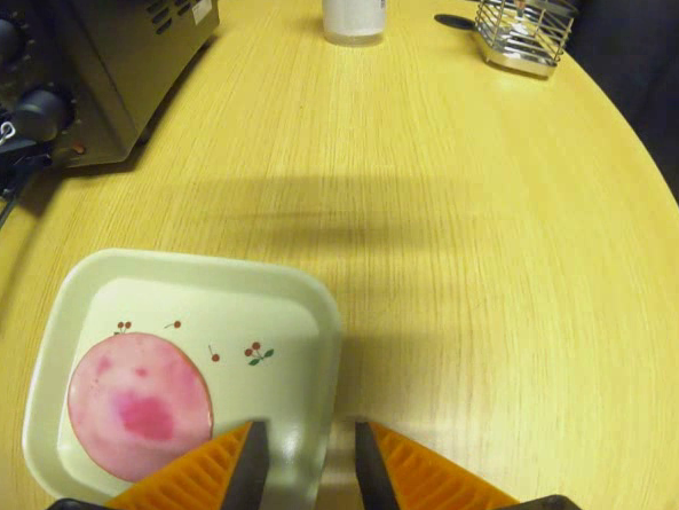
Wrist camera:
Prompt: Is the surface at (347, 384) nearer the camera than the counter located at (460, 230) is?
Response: yes

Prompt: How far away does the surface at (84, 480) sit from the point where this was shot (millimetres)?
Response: 121

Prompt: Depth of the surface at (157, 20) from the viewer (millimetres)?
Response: 196

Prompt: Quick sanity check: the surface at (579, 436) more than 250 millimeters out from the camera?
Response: no

